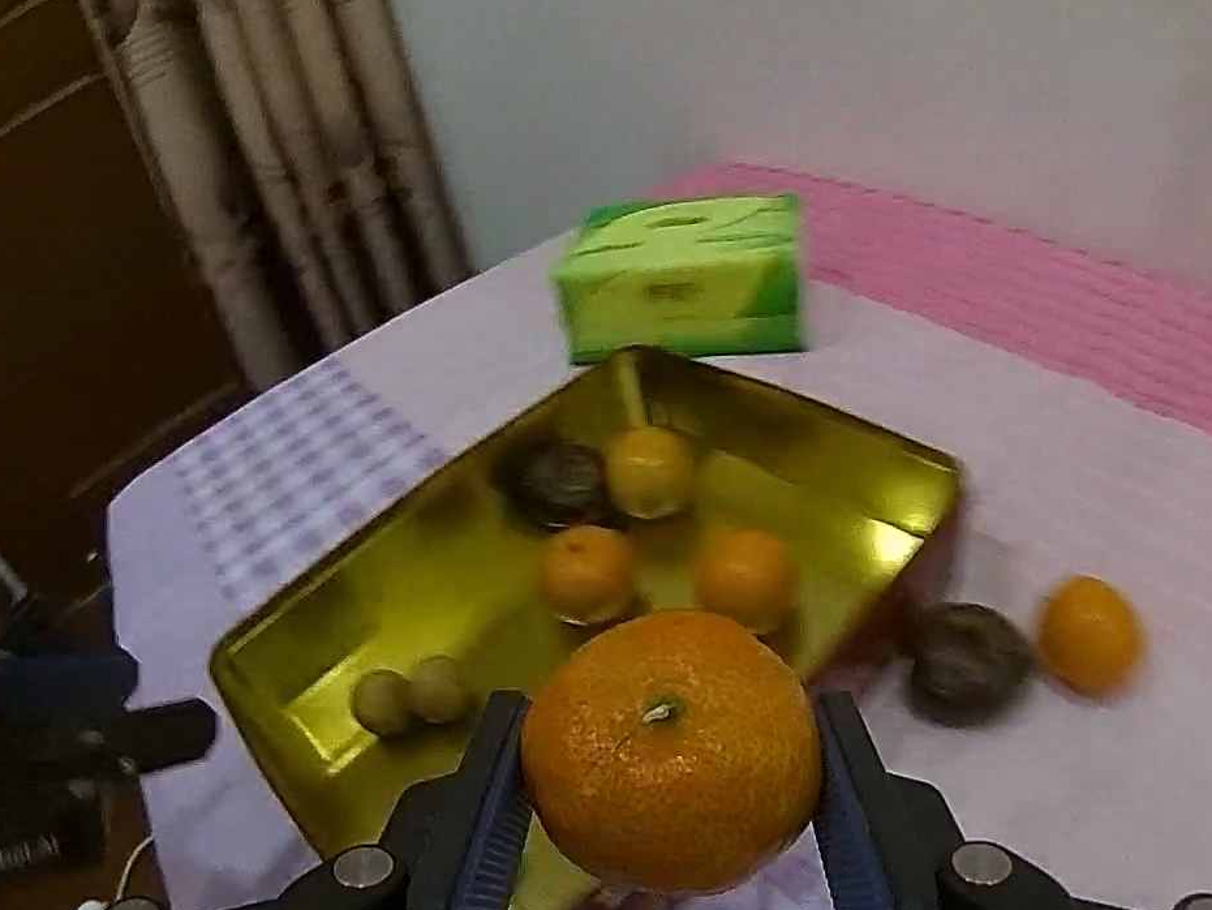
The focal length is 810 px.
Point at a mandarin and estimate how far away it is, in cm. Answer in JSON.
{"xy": [671, 751], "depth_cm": 9.1}
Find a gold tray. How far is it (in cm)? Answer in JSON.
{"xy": [283, 653], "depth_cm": 28.9}
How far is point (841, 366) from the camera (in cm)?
41.8
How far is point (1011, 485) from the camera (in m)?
0.329
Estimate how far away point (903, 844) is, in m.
0.077
